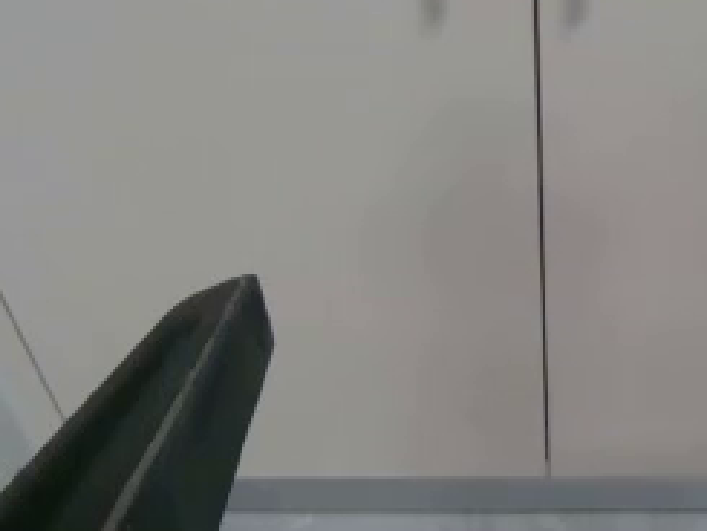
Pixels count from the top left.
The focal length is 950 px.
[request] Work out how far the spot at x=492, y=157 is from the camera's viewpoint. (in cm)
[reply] 62.5
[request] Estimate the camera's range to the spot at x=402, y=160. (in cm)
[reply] 63.8
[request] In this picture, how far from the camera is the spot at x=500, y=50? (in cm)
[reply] 57.8
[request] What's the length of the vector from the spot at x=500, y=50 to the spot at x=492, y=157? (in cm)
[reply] 7.5
